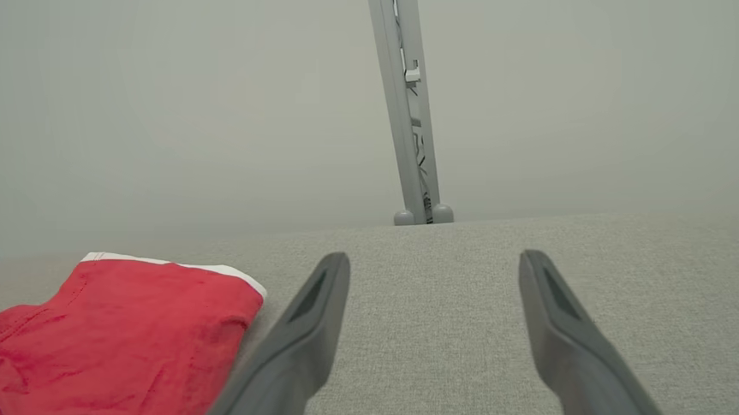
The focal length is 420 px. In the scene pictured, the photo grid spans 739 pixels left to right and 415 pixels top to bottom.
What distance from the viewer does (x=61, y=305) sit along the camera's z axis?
1.100 ft

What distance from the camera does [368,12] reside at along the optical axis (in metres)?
0.656

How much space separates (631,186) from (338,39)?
558 millimetres

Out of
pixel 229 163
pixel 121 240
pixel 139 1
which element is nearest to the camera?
pixel 139 1

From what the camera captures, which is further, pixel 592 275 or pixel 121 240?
pixel 121 240

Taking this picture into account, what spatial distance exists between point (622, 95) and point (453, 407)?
600 millimetres

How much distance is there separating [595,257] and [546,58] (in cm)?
39.2

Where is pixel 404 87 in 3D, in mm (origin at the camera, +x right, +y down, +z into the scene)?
(59, -198, 705)

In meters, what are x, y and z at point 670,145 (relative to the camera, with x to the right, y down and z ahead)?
(0.502, -0.107, 0.646)

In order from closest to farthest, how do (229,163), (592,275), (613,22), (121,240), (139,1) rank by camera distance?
(592,275), (613,22), (139,1), (229,163), (121,240)

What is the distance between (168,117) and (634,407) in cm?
85.9

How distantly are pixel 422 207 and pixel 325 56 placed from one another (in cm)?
31.3

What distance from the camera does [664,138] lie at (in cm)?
64.4

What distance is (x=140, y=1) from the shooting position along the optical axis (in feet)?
2.343

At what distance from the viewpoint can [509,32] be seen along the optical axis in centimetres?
63.0

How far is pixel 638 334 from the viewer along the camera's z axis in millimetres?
274

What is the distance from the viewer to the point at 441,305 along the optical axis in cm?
34.1

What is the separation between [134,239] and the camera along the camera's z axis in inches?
37.20

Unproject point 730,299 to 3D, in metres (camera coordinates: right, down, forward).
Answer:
(0.282, 0.072, 0.288)

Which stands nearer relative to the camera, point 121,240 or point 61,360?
point 61,360

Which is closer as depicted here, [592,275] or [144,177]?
[592,275]

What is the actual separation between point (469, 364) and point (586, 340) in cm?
22.5

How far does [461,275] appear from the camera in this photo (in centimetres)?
37.4
